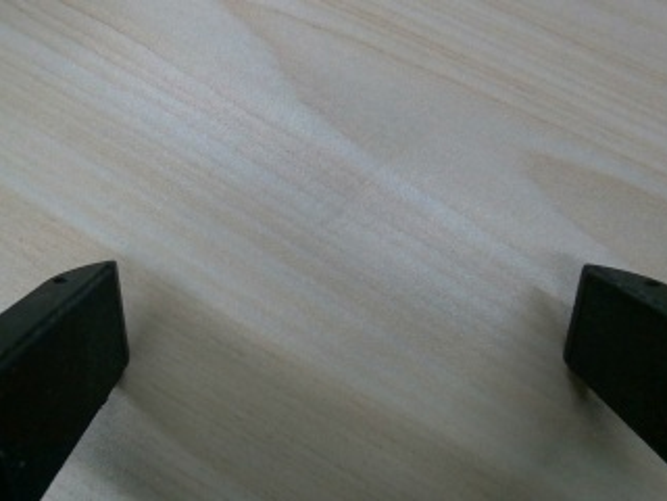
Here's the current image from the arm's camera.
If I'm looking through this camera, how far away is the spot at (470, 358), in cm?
About 10.1 centimeters.
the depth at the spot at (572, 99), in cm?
About 11.6 centimeters.
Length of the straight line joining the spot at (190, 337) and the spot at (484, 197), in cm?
About 7.5 centimeters.
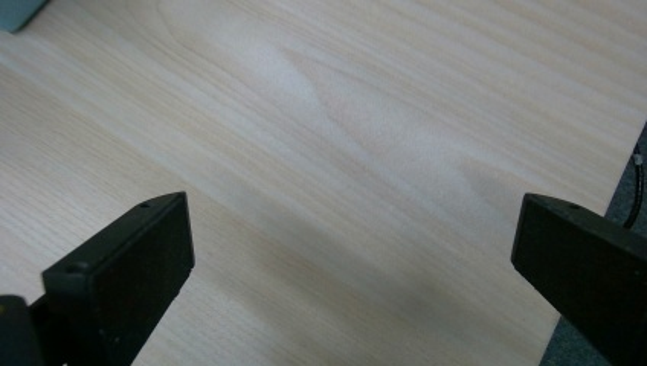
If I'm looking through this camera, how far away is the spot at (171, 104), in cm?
About 13.7 centimeters.
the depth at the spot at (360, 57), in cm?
About 14.1 centimeters.
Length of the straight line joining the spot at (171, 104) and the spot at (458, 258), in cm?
About 13.0 centimeters.
